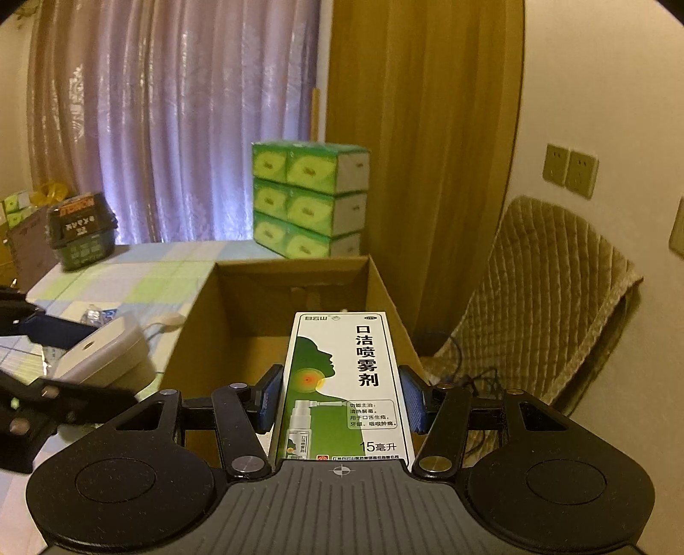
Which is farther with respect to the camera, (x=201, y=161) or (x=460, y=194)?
(x=201, y=161)

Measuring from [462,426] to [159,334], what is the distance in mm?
514

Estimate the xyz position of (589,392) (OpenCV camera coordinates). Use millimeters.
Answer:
(503, 196, 483)

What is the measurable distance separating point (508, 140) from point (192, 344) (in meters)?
0.86

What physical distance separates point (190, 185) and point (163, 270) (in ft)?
3.38

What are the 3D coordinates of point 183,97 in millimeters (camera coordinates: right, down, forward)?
(-769, -968, 1204)

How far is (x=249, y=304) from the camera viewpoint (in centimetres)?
44.1

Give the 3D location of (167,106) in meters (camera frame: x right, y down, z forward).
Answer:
(-0.859, -0.938, 1.210)

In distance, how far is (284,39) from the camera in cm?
111.6

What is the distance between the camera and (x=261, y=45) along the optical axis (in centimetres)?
112.5

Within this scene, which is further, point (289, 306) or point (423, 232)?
point (423, 232)

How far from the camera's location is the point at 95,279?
23.31 inches

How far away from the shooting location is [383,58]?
1.886ft

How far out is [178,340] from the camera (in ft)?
0.88

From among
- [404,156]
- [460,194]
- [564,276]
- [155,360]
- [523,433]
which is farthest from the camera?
[460,194]

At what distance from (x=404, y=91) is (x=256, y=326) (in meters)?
0.61

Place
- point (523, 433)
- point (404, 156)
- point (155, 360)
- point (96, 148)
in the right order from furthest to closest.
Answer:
1. point (96, 148)
2. point (404, 156)
3. point (155, 360)
4. point (523, 433)

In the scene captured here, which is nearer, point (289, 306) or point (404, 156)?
point (289, 306)

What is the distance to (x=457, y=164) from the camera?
0.73 meters

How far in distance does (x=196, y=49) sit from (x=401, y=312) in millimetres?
1523

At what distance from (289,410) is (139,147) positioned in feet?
5.58

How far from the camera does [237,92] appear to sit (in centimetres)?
124.8

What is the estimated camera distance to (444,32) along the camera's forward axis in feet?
1.77
